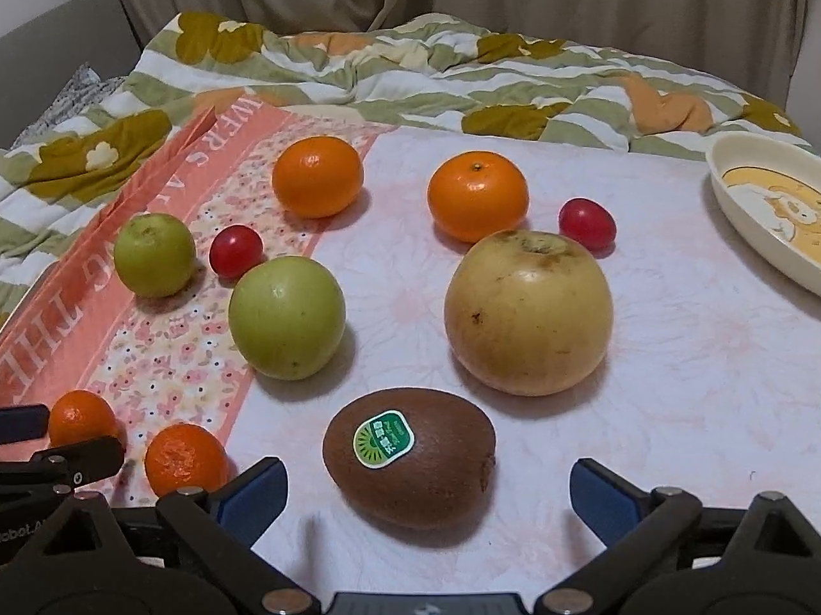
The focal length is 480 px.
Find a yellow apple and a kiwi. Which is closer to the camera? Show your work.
Yellow apple: pixel (528, 311), depth: about 17.2 cm
Kiwi: pixel (410, 466), depth: about 15.1 cm
Comparison: 15.1 < 17.2
Closer: kiwi
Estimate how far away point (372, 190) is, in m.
0.315
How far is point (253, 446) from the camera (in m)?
0.201
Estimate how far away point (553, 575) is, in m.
0.159
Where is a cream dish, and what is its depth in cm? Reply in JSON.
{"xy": [804, 237], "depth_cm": 26.6}
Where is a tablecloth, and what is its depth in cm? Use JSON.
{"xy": [707, 404], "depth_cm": 19.9}
